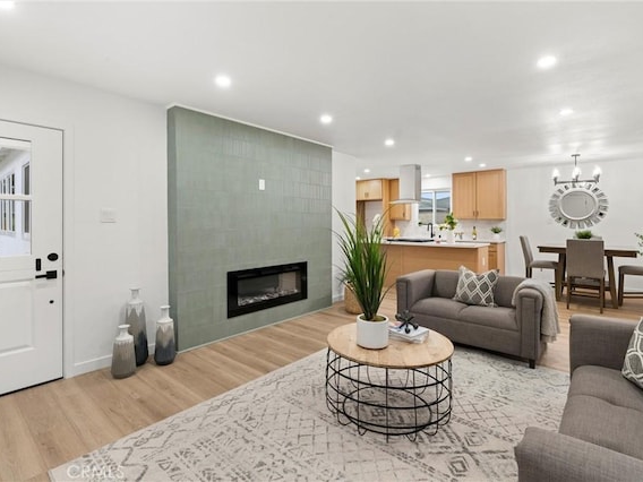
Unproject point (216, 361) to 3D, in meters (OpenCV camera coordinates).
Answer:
(-1.00, 1.15, 3.21)

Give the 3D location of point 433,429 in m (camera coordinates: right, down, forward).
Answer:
(0.70, 1.18, 2.13)

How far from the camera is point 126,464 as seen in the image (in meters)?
1.84

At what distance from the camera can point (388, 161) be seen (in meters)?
6.35

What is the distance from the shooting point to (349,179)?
5793 millimetres

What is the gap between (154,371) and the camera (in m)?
2.99

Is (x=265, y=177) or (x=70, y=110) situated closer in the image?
(x=70, y=110)

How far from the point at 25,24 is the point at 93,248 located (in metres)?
1.70

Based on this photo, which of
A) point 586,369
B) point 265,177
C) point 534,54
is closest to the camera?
point 586,369

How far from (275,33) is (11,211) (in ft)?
8.05

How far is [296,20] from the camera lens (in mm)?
1992

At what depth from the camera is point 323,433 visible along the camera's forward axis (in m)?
2.09

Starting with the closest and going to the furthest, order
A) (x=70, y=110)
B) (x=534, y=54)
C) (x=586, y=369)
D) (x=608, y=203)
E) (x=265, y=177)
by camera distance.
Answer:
(x=586, y=369)
(x=534, y=54)
(x=70, y=110)
(x=265, y=177)
(x=608, y=203)

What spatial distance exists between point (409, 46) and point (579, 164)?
6.20 meters

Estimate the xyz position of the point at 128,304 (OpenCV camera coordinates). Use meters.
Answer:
(-1.77, 0.59, 3.10)

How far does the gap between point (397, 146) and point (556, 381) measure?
141 inches

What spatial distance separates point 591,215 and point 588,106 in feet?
13.4

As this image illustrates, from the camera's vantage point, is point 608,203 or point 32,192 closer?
point 32,192

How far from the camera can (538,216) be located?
707 centimetres

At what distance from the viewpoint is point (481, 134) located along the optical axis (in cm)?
446

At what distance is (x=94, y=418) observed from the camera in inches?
89.7

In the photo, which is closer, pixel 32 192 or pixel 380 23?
pixel 380 23

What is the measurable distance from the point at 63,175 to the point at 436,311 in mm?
3691
